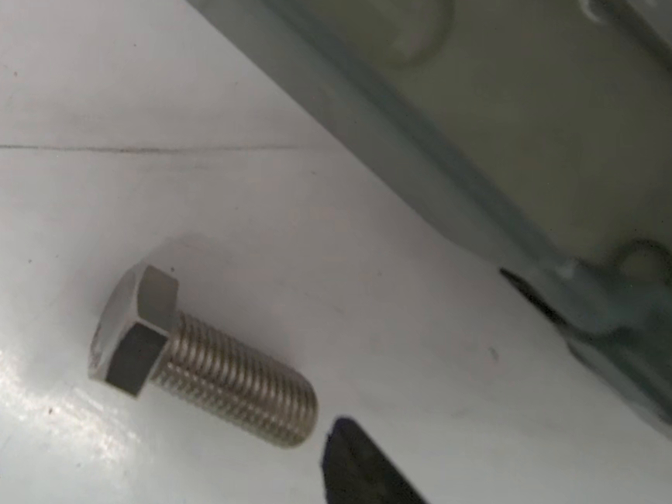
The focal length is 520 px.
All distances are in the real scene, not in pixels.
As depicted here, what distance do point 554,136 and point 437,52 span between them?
3.4 cm

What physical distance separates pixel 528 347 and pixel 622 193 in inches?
1.60

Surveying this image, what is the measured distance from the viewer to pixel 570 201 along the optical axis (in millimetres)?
148

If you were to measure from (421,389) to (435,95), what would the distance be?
6.7 cm

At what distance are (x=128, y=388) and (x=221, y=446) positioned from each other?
0.041 m

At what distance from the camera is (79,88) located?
10.4cm

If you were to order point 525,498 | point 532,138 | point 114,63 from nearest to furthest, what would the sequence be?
1. point 114,63
2. point 532,138
3. point 525,498

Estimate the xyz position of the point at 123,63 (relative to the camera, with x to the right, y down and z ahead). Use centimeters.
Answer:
(-4.7, -3.9, 10.7)

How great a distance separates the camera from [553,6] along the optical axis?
13.5 centimetres

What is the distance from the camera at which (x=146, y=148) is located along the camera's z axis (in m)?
0.113

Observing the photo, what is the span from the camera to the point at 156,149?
0.372ft

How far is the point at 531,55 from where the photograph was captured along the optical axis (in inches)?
5.37

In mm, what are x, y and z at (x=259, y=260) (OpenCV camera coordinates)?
(-19, 2, 128)

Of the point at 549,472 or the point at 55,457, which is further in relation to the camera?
the point at 549,472

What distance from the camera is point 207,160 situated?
0.118 m

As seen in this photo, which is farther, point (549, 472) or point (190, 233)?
point (549, 472)

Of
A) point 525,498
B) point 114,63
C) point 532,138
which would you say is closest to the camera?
point 114,63

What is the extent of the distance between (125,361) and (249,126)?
0.056 m

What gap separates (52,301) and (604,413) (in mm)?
140

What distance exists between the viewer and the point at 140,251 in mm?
117

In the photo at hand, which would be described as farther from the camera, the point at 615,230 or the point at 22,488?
the point at 615,230

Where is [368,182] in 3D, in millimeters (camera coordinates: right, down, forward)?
(6, -16, 132)

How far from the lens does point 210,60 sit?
0.113m
